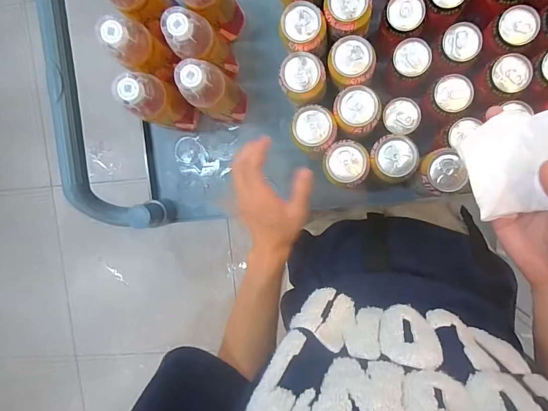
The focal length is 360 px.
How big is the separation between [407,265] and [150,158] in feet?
1.609

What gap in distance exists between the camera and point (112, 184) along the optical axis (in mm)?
1708

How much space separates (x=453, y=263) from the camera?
466 millimetres

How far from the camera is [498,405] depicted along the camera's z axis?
0.776 ft

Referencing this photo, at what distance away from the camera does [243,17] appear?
647 mm

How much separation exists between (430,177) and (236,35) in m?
0.433

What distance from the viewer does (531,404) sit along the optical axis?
0.238 m

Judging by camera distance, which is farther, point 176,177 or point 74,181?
point 176,177

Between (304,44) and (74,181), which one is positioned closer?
(304,44)

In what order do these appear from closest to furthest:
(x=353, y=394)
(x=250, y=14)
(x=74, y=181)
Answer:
(x=353, y=394)
(x=74, y=181)
(x=250, y=14)

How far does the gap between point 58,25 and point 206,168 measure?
0.997ft

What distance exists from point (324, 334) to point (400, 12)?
450 mm

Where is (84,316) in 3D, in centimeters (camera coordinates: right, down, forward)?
(-88.0, 52.1, 182.6)

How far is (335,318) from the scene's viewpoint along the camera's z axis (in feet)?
1.129

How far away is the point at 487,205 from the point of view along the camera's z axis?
32.4 centimetres

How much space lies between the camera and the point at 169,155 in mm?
692

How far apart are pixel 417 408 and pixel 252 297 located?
0.880 feet

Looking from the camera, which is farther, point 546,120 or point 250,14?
point 250,14

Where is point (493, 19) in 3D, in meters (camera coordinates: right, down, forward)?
(0.315, -0.267, 0.482)

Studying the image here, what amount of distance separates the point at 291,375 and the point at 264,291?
7.57 inches

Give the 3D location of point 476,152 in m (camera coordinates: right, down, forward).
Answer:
(0.190, -0.050, 0.318)

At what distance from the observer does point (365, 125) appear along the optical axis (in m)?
0.474

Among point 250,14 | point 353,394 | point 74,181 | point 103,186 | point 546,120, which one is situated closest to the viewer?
point 353,394
